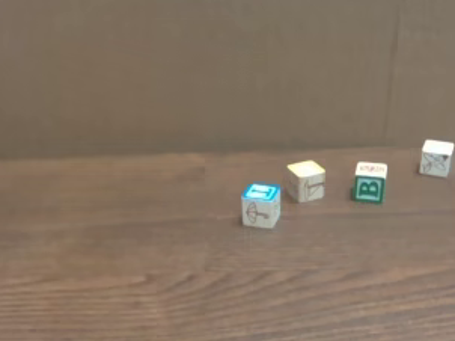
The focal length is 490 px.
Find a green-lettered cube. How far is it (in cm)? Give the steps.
Pixel: (371, 171)
Endpoints: (367, 200), (372, 163)
Span in pixels = √((372 - 367)² + (200 - 163)²) = 37 px
True span ≈ 3.7 cm
Distance from the camera = focal length × true span / span in pixels = 490 × 3.7 / 37 = 49.0 cm
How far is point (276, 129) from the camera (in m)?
0.611
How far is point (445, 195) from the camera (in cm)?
49.6
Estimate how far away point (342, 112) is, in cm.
59.8
